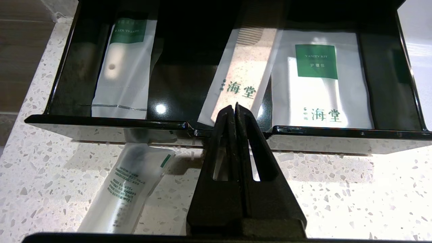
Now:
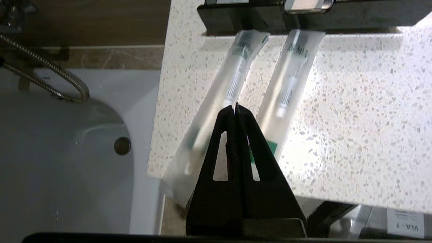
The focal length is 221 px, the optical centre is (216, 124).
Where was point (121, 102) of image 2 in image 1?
out of view
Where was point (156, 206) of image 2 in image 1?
out of view
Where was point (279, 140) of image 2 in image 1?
out of view
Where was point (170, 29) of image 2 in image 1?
[15, 135]
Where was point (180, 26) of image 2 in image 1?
[33, 131]
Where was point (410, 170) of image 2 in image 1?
out of view
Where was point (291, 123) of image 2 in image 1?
out of view
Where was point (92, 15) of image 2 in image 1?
out of view
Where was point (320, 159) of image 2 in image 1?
out of view
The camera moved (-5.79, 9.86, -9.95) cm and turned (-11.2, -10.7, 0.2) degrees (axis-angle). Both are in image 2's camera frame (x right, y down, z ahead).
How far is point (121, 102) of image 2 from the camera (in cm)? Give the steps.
Match in image 1: out of view, so can't triangulate
Depth ≈ 55.4 cm
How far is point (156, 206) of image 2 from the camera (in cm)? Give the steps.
Match in image 1: out of view, so can't triangulate
Depth ≈ 51.0 cm
